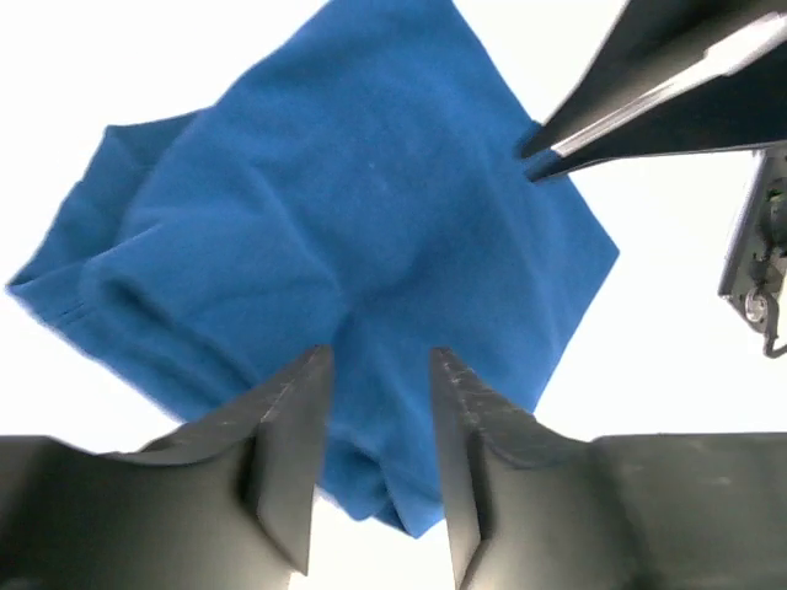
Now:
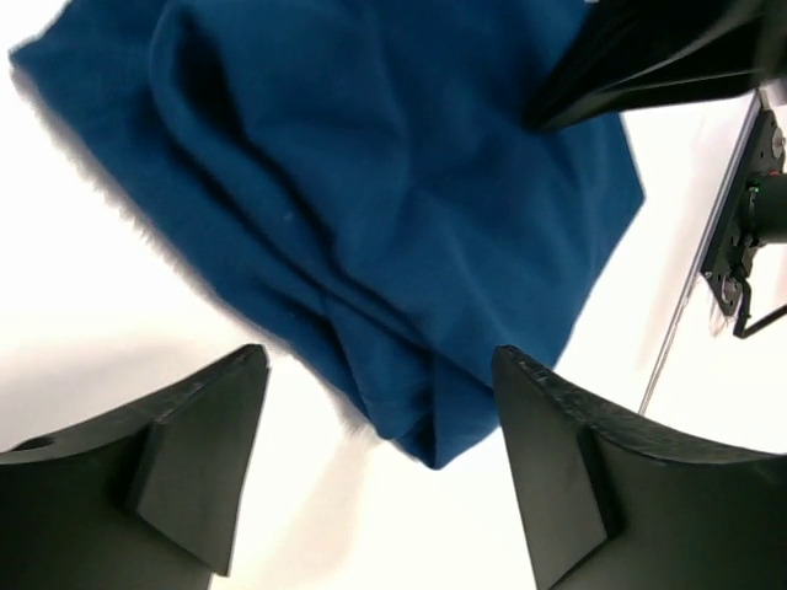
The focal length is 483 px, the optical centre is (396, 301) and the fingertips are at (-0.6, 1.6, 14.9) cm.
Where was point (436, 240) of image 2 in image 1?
[367, 365]
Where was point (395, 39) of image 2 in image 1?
[307, 204]
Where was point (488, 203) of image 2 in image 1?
[424, 313]
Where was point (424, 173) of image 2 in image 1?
[358, 297]
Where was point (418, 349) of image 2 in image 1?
[365, 458]
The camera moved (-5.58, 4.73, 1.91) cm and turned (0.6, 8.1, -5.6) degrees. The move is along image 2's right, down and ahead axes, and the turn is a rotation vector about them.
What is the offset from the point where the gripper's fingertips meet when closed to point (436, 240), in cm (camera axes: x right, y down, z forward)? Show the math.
Same point in image 1: (367, 365)
Lens distortion: small
Without the rotation = (367, 365) rotated by (-0.6, -8.1, 5.6) degrees = (291, 365)
Disparity in x = 291 - 436 = -145 px
Pixels from centre = 291 - 396 = -105 px
Depth = (focal length · move right - pixels from centre · move ahead) / disparity = (483 · (-5.58) - (-105) · 1.91) / (-145) = (-2695.14 - (-200.55)) / (-145) = -2494.59 / (-145) = 17.2 cm
Right of the camera = (x - centre x) · depth / focal length = (436 - 396) · 17.2 / 483 = 1.4 cm
Down from the camera = (y - centre y) · depth / focal length = (240 - 301) · 17.2 / 483 = -2.2 cm
From the fingertips = (right, down, depth) - fingertips = (1.4, -2.2, 17.2) - (-0.6, 1.6, 14.9) = (2.0, -3.8, 2.3) cm
Between the fingers? no
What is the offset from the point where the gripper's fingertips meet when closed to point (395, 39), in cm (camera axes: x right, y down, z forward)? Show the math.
Same point in image 1: (307, 204)
Lens distortion: small
Without the rotation = (307, 204) rotated by (-0.6, -8.1, 5.6) degrees = (245, 194)
Disparity in y = 194 - 39 = 155 px
Pixels from centre = 194 - 301 = -107 px
Depth = (focal length · move down - pixels from centre · move ahead) / disparity = (483 · 4.73 - (-107) · 1.91) / 155 = (2284.59 - (-204.37)) / 155 = 2488.96 / 155 = 16.1 cm
Right of the camera = (x - centre x) · depth / focal length = (395 - 396) · 16.1 / 483 = 0.0 cm
Down from the camera = (y - centre y) · depth / focal length = (39 - 301) · 16.1 / 483 = -8.7 cm
From the fingertips = (right, down, depth) - fingertips = (0.0, -8.7, 16.1) - (-0.6, 1.6, 14.9) = (0.6, -10.3, 1.2) cm
Between the fingers? no
